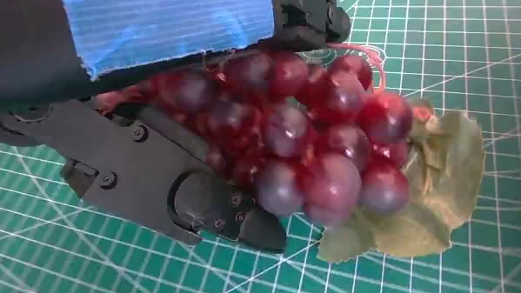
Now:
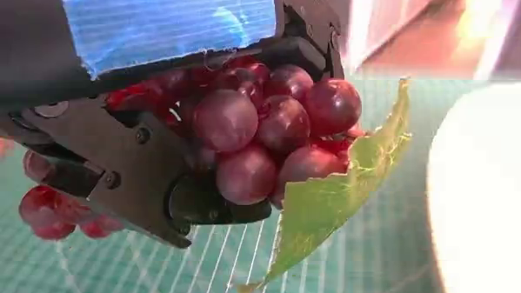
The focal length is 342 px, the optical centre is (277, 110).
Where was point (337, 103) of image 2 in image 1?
moved
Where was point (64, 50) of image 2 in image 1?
on the gripper
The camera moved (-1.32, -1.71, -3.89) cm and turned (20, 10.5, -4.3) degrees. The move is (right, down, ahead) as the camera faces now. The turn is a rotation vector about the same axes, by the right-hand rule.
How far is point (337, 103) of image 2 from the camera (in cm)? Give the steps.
Match in image 1: it moved, so can't triangulate
Estimated depth ≈ 10.4 cm
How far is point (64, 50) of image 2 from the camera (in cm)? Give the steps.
Match in image 1: it moves with the camera, so can't triangulate
Estimated depth ≈ 5.3 cm
